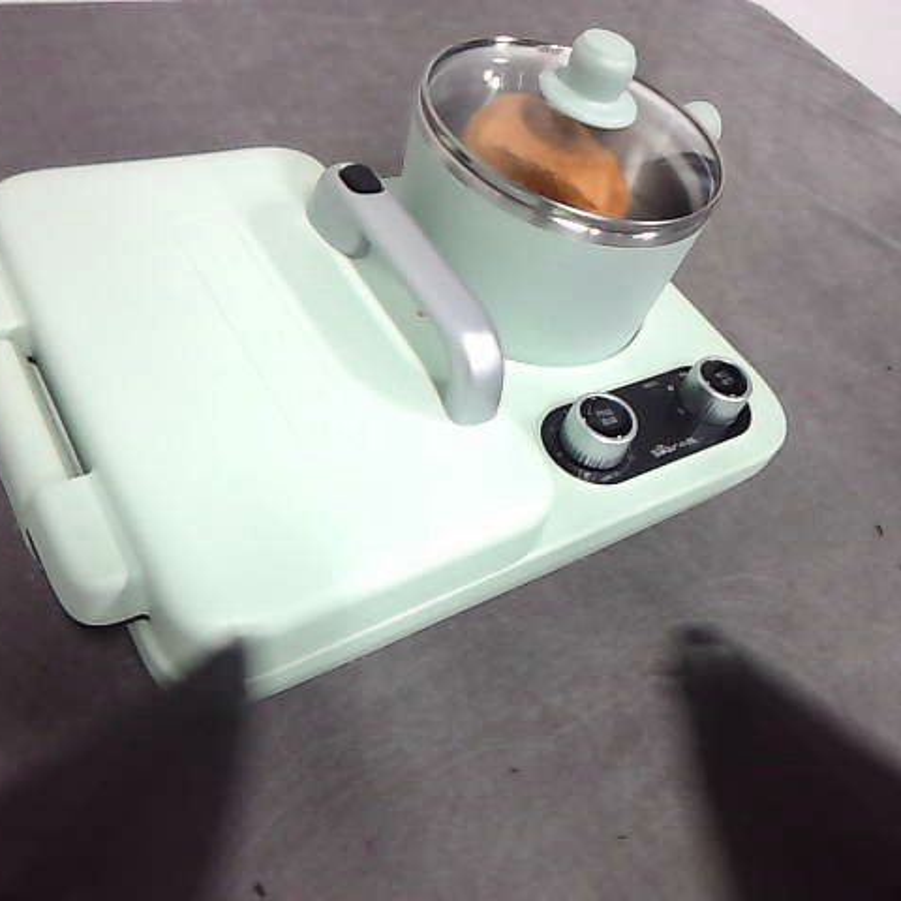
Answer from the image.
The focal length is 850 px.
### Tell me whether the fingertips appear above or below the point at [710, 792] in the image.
above

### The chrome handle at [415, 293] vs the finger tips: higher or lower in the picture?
higher

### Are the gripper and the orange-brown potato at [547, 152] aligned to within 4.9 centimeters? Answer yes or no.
no

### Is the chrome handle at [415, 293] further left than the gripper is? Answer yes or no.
yes

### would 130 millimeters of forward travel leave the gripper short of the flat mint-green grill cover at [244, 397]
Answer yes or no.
yes

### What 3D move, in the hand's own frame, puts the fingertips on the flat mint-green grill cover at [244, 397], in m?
0.09 meters to the left, 0.03 meters down and 0.22 meters forward

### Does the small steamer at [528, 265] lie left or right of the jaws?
right

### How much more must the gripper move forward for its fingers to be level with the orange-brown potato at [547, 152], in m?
0.33 meters

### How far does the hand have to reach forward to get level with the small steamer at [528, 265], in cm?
29 centimeters

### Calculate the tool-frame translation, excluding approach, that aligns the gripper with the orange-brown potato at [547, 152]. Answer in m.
0.04 meters to the right and 0.06 meters up

